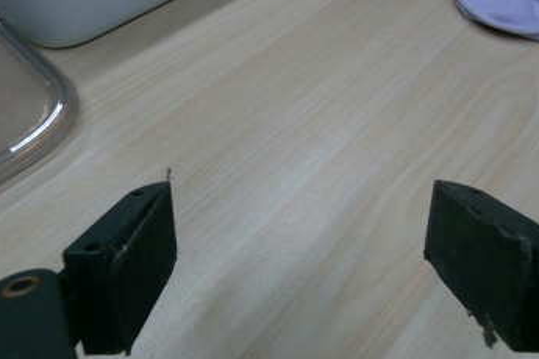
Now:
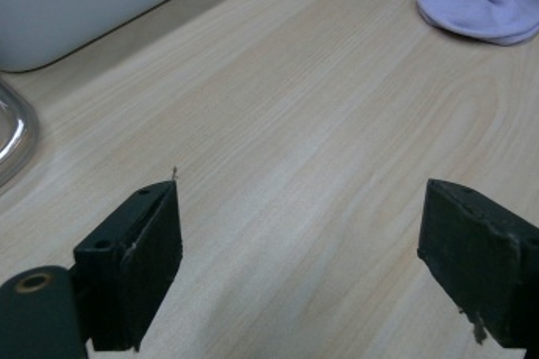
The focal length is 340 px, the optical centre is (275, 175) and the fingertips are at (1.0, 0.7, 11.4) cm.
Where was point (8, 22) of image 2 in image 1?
out of view
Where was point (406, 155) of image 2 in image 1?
[443, 147]
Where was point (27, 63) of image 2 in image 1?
[67, 39]
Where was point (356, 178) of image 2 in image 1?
[392, 167]
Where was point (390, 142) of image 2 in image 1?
[426, 134]
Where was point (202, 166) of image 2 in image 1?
[239, 147]
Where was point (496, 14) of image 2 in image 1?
[537, 10]
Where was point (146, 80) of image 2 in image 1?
[182, 60]
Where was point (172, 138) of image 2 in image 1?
[208, 119]
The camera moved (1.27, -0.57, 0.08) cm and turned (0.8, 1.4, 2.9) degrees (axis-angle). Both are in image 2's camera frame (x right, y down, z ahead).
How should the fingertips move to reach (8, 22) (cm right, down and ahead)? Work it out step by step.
Same point in image 1: out of view, so can't triangulate
Depth ≈ 17.8 cm
Right of the camera ≈ -14.1 cm
Down from the camera ≈ -8.1 cm
Offset = (right, down, depth) − fingertips = (-14.1, -8.1, 17.8) − (1.0, 0.7, 11.4) = (-15.1, -8.8, 6.4) cm
If I closed now, would that point be between the fingertips? no
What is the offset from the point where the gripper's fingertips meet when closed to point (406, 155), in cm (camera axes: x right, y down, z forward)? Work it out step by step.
Same point in image 1: (443, 147)
Lens distortion: small
Corrected for the turn = (443, 147) rotated by (-0.8, -1.4, -2.9) degrees = (431, 144)
Disparity in x = 431 − 406 = 25 px
Pixels from centre = 431 − 275 = 156 px
Depth = (focal length × move right − pixels from centre × move ahead) / disparity = (340 × 1.27 − 156 × 0.08) / 25 = (431.8 − 12.48) / 25 = 419.32 / 25 = 16.8 cm
Right of the camera = (x − centre x) × depth / focal length = (406 − 275) × 16.8 / 340 = 6.5 cm
Down from the camera = (y − centre y) × depth / focal length = (155 − 175) × 16.8 / 340 = -1.0 cm
Offset = (right, down, depth) − fingertips = (6.5, -1.0, 16.8) − (1.0, 0.7, 11.4) = (5.5, -1.7, 5.4) cm
If I closed now, would that point be between the fingertips? no
